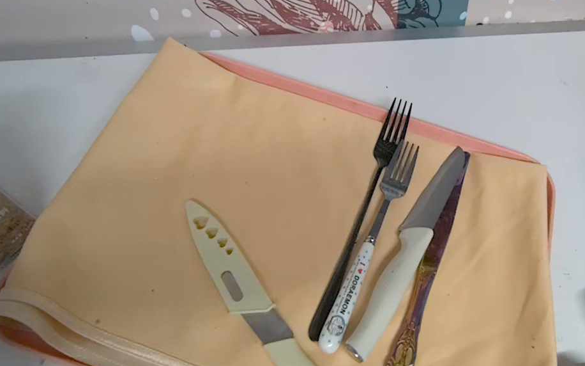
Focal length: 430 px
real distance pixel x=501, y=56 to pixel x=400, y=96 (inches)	5
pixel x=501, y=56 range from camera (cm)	44
